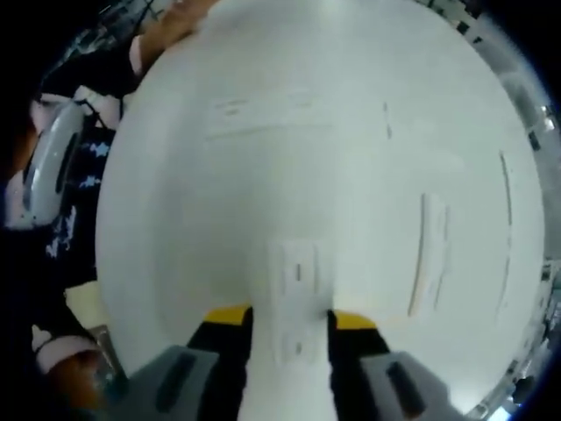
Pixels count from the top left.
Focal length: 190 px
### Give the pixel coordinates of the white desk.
[263, 193]

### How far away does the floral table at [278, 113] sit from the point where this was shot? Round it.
floral table not visible

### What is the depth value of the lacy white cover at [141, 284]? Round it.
not in the image

